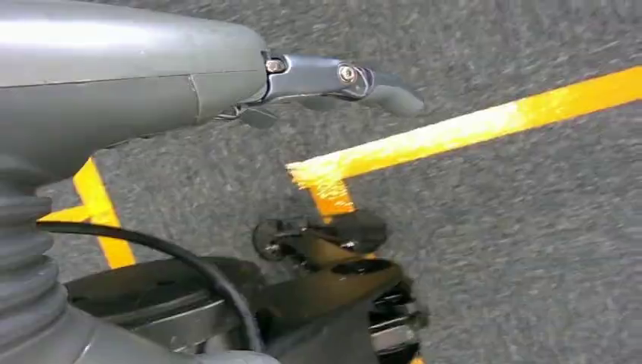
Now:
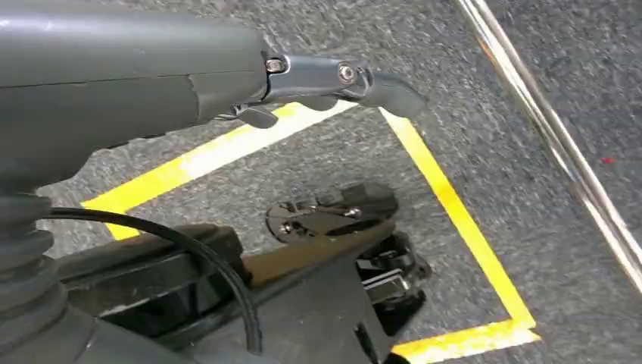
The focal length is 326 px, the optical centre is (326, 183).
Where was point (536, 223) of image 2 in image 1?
[533, 269]
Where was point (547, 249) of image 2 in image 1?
[540, 296]
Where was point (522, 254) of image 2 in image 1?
[515, 298]
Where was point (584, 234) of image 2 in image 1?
[578, 287]
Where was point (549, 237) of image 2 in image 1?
[543, 285]
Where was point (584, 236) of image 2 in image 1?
[577, 288]
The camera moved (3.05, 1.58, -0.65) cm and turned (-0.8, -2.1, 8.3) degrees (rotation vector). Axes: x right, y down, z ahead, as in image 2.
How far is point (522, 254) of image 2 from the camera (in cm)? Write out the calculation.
Match in image 1: (515, 298)
Lens distortion: small
Corrected for the turn = (515, 298) rotated by (0.8, 2.1, -8.3) degrees = (545, 266)
Shift in x = 545 - 522 = 23 px
Pixels from centre = 545 - 326 = 219 px
Depth = (focal length * move right - pixels from centre * move ahead) / shift = (326 * 3.05 - 219 * (-0.65)) / 23 = (994.3 - (-142.35)) / 23 = 1136.65 / 23 = 49.4 cm
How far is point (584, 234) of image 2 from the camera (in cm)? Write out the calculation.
Match in image 1: (578, 287)
Lens distortion: small
Corrected for the turn = (578, 287) rotated by (0.8, 2.1, -8.3) degrees = (609, 246)
Shift in x = 609 - 584 = 25 px
Pixels from centre = 609 - 326 = 283 px
Depth = (focal length * move right - pixels from centre * move ahead) / shift = (326 * 3.05 - 283 * (-0.65)) / 25 = (994.3 - (-183.95)) / 25 = 1178.25 / 25 = 47.1 cm
